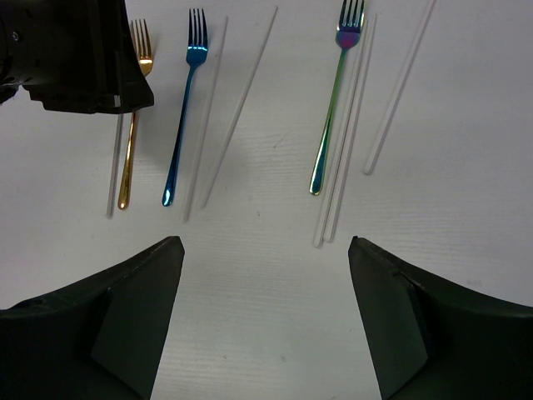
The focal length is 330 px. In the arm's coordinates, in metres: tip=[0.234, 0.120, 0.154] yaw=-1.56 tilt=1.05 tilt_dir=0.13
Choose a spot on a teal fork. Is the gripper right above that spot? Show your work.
Teal fork: pixel (333, 100)
Going straight down, the gripper lands at: (301, 252)
Gap right in the picture ≈ 0.035 m
Gap up in the picture ≈ 0.144 m
Picture right, in the arm's axes = (cos(yaw), sin(yaw)) = (cos(-1.56), sin(-1.56)) = (0.011, -1.000)
Picture up, in the arm's axes = (-sin(yaw), cos(yaw)) = (1.000, 0.011)
Move = gap right × picture right + gap up × picture up = 0.035 × (0.011, -1.000) + 0.144 × (1.000, 0.011) = (0.144, -0.033) m
New position = tip + move = (0.234, 0.120) + (0.144, -0.033) = (0.378, 0.087) m
Length of the move = √(0.144² + (-0.033)²) = 0.148 m
Lined up (within 0.02 m)? 0.148 ≥ 0.02, so no
